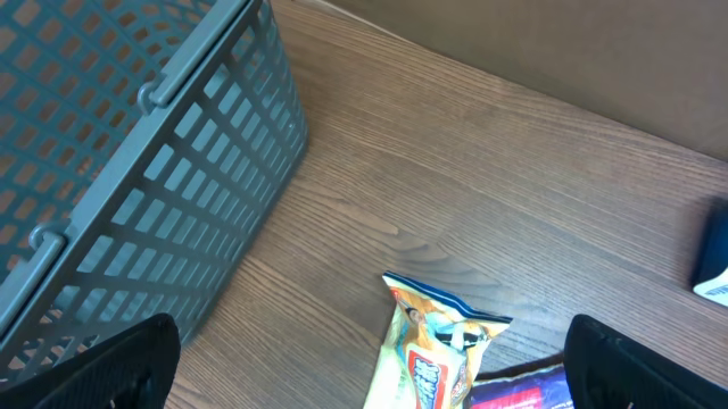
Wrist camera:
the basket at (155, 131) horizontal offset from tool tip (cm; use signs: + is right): -12.4
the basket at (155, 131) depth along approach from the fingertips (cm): 14.4
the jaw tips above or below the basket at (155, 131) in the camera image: below
